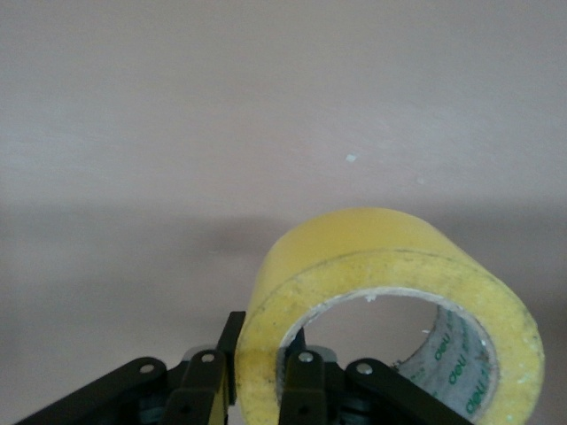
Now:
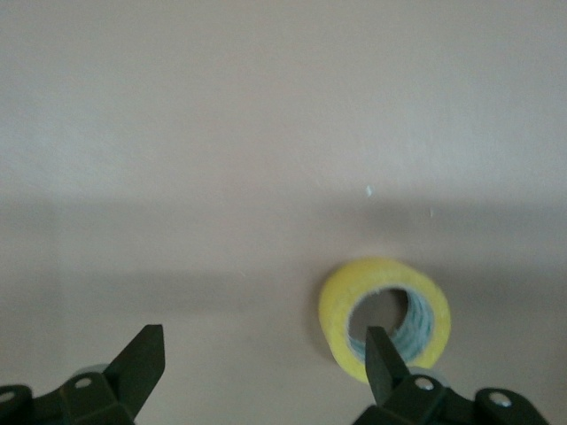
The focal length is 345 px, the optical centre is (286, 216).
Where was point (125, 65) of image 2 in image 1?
[65, 14]
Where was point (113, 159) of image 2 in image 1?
[57, 123]
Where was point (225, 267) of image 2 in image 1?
[188, 242]
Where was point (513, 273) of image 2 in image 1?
[506, 241]
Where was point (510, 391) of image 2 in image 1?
on the gripper
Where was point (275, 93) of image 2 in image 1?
[237, 45]
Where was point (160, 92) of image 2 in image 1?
[107, 46]
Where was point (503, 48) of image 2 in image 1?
out of view
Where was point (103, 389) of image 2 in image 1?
on the gripper
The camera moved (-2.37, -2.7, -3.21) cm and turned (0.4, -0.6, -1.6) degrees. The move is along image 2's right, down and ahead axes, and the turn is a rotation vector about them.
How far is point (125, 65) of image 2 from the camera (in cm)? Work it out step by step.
Match in image 1: (65, 14)
Lens distortion: small
With the camera's turn undone = (65, 14) rotated by (-0.4, 0.6, 1.6) degrees = (77, 13)
Shift in y = 13 - 65 = -52 px
Pixels from centre = 13 - 216 = -203 px
Depth = (focal length · move down - pixels from centre · move ahead) / shift = (345 · (-2.7) - (-203) · (-3.21)) / (-52) = (-931.5 - 651.63) / (-52) = -1583.13 / (-52) = 30.4 cm
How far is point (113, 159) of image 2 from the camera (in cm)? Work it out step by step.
Match in image 1: (57, 123)
Lens distortion: small
With the camera's turn undone = (57, 123) rotated by (-0.4, 0.6, 1.6) degrees = (65, 120)
Shift in x = 65 - 113 = -48 px
Pixels from centre = 65 - 286 = -221 px
Depth = (focal length · move right - pixels from centre · move ahead) / shift = (345 · (-2.37) - (-221) · (-3.21)) / (-48) = (-817.65 - 709.41) / (-48) = -1527.06 / (-48) = 31.8 cm
